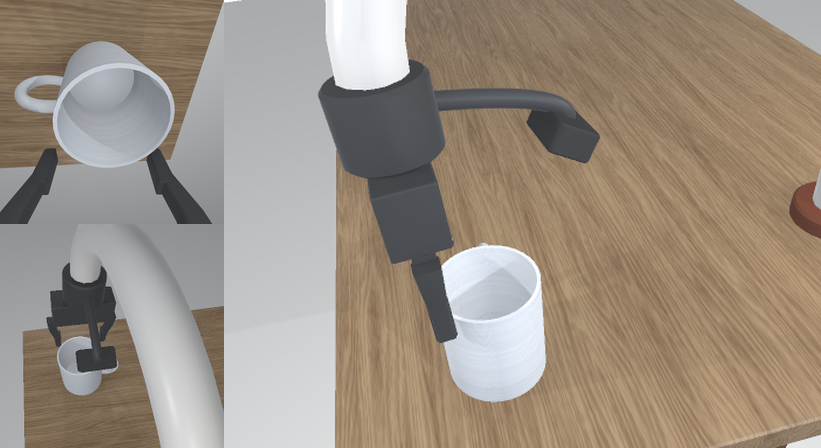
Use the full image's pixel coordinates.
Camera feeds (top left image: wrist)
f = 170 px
The mug at <105, 106> has a depth from the camera of 22.6 centimetres.
Measured from the camera, point <141, 213> sits behind point <84, 52> by 198.1 centimetres.
From the lens, point <187, 155> is about 171.7 centimetres away.
The distance of the mug at <105, 106> from point <84, 52> is about 9.0 centimetres.
